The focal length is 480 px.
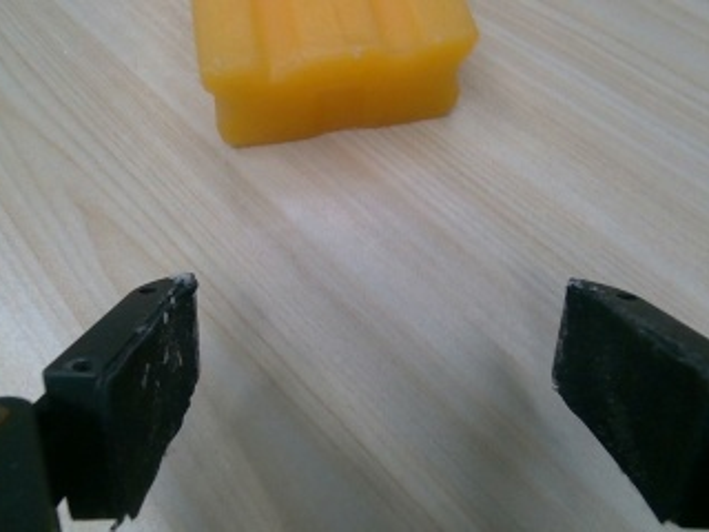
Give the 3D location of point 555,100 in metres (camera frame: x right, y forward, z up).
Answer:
(0.063, 0.155, 0.052)

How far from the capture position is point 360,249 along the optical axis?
0.132 m

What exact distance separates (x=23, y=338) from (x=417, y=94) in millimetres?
125

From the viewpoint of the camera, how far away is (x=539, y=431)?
4.51 inches

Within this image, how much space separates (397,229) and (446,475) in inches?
2.49

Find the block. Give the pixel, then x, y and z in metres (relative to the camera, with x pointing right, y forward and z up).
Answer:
(335,65), at (-0.005, 0.121, 0.051)

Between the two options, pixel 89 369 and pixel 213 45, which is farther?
pixel 213 45

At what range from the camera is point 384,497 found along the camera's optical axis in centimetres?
10.8

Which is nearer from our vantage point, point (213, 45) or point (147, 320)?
point (147, 320)

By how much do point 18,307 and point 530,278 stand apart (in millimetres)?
136

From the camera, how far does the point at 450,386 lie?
0.387ft

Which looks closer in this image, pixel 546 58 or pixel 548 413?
pixel 548 413

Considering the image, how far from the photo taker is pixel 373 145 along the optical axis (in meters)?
0.146

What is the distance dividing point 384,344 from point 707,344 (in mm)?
68

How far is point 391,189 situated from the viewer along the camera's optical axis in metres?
0.140

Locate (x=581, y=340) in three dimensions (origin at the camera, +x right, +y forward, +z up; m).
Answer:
(0.040, 0.087, -0.013)

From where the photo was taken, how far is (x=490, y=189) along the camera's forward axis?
0.141m

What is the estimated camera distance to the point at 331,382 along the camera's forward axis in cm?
11.7
